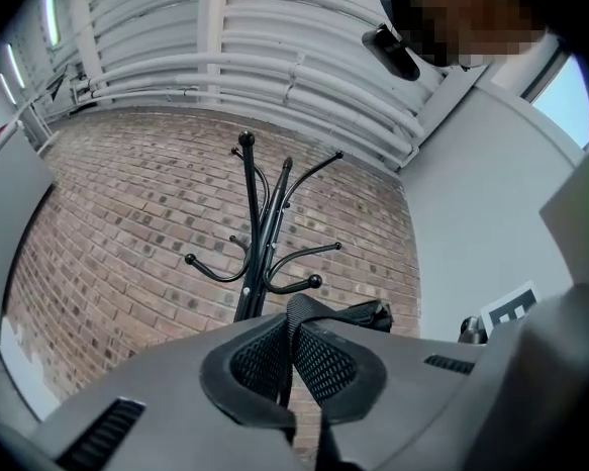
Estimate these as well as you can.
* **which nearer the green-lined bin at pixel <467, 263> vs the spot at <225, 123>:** not visible
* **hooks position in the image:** <315, 281>
